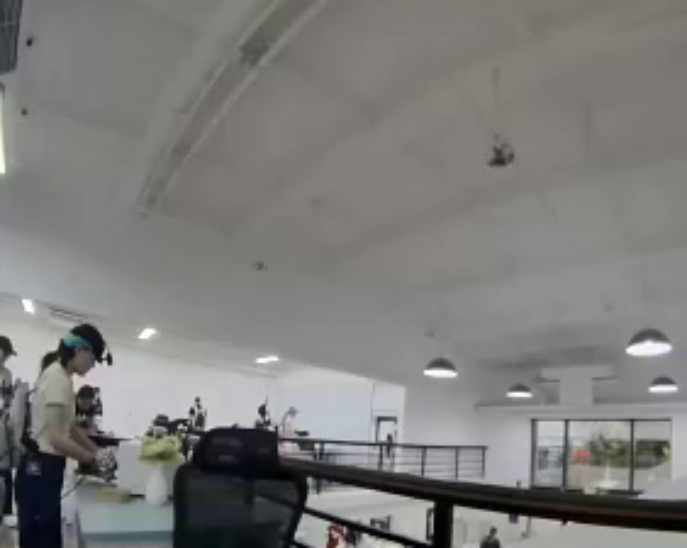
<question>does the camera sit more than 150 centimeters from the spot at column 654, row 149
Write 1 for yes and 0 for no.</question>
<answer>1</answer>
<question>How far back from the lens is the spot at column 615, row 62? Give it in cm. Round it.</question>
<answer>It's about 199 centimeters away.</answer>
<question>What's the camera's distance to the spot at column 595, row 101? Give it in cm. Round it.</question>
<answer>Depth: 229 centimeters.</answer>
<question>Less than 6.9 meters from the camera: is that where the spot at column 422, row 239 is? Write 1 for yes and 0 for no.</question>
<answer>1</answer>
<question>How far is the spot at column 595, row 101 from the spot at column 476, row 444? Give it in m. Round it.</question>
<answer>The distance is about 5.27 meters.</answer>
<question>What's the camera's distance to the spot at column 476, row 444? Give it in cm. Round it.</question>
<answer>Roughly 537 centimeters from the viewpoint.</answer>
